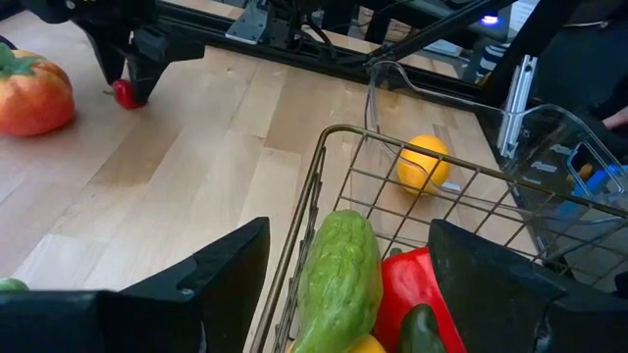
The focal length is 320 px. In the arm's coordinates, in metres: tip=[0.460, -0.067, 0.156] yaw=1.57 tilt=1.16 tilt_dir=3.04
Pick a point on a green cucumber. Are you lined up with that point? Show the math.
Green cucumber: at (338, 275)
Spot straight below the gripper: (305, 316)
Gap right in the image ~ 0.017 m
Gap up in the image ~ 0.023 m
Image right, in the arm's axes = (cos(yaw), sin(yaw)) = (cos(1.57), sin(1.57)) = (0.001, 1.000)
Image up, in the arm's axes = (-sin(yaw), cos(yaw)) = (-1.000, 0.001)
Move = gap right * image right + gap up * image up = 0.017 * (0.001, 1.000) + 0.023 * (-1.000, 0.001) = (-0.023, 0.017) m
Target = tip + move = (0.460, -0.067) + (-0.023, 0.017) = (0.437, -0.050) m
Distance to move = sqrt((-0.023)**2 + 0.017**2) = 0.029 m
Lined up (within 0.02 m)? 0.029 >= 0.02, so no
